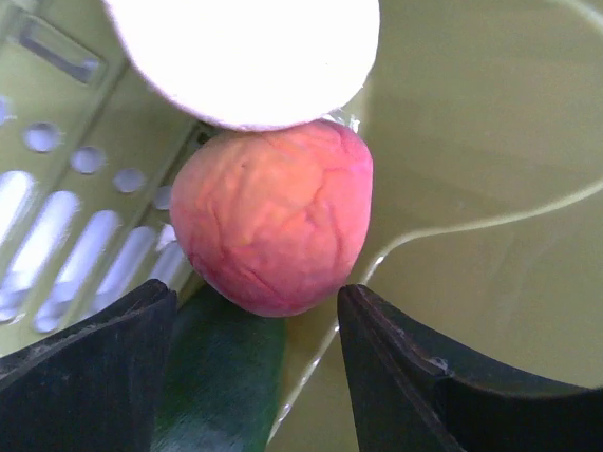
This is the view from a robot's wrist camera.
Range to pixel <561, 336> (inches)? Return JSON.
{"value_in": 5.7}
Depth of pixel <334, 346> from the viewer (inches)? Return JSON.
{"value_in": 7.4}
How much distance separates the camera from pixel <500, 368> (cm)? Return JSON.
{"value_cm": 8.0}
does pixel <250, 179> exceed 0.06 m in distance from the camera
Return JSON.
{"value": true}
